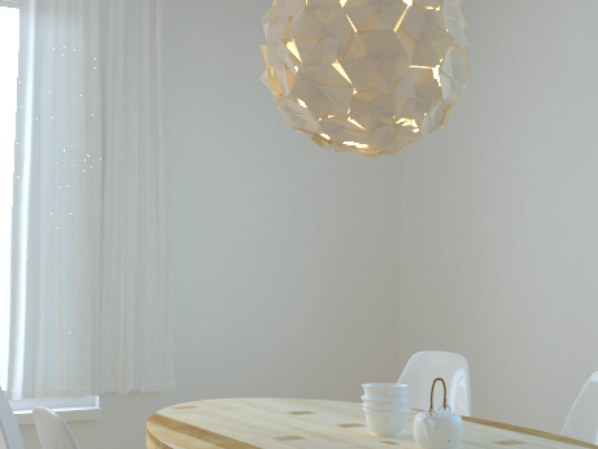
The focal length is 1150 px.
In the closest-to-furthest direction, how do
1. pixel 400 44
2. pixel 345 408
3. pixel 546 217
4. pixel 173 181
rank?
pixel 400 44 → pixel 345 408 → pixel 546 217 → pixel 173 181

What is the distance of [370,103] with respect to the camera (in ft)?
10.6

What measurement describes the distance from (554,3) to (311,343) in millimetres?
2126

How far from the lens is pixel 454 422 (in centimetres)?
328

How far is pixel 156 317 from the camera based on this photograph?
553 centimetres

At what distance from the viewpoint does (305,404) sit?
4.29 metres

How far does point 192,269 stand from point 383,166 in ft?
4.10

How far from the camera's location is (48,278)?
5.24 metres

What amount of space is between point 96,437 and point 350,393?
1411 mm

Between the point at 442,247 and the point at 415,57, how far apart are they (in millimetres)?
2859

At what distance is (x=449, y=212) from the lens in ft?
19.4

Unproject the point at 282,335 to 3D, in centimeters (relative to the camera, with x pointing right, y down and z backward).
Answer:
(-8, 57, -594)

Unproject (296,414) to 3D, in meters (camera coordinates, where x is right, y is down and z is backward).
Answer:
(-0.01, 0.67, -4.02)

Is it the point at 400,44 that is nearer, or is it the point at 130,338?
the point at 400,44

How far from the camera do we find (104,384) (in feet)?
17.6

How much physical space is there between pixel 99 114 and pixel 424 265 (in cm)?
189

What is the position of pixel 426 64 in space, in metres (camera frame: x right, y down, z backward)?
(0.36, -0.45, -3.21)

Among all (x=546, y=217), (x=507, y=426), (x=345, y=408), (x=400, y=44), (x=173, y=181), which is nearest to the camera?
(x=400, y=44)

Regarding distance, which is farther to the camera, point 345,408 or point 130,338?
point 130,338

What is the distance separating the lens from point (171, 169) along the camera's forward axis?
565 cm

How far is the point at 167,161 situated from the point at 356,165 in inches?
43.7

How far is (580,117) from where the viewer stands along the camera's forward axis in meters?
5.10

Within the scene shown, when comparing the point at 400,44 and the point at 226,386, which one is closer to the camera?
the point at 400,44
